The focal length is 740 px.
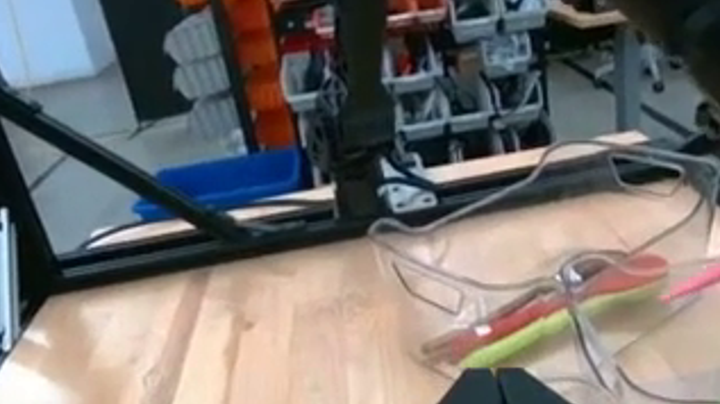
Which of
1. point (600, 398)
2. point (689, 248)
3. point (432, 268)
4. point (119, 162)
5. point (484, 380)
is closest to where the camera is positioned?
point (484, 380)

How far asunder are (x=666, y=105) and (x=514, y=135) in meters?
1.50

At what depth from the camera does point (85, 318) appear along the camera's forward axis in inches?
30.22

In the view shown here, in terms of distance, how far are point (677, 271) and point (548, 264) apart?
12.3 cm

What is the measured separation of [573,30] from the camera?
244.4cm

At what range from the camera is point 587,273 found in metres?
0.61

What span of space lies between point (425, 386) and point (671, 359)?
0.598 ft

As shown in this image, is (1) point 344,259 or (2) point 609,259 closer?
(2) point 609,259

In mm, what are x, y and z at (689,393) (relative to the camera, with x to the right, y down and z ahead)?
(225, 131, 476)

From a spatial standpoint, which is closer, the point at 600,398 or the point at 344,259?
the point at 600,398

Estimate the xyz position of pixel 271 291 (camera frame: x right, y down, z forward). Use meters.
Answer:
(-0.087, 0.091, 0.743)

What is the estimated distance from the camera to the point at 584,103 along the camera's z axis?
3.65 meters

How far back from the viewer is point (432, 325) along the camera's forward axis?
24.22 inches

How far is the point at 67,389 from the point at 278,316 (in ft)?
0.62

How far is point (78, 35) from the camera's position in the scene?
5.60m

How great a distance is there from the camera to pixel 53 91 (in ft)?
18.86

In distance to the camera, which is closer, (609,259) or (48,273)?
(609,259)

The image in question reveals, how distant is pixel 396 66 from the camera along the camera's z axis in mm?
2516

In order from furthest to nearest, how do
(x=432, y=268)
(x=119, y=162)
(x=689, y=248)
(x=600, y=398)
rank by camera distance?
(x=119, y=162), (x=432, y=268), (x=689, y=248), (x=600, y=398)

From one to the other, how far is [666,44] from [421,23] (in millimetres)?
2107

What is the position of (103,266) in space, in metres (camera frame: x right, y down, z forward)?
(-0.286, 0.075, 0.847)

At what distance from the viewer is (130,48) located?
4769 mm

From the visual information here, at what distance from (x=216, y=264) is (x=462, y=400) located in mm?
761
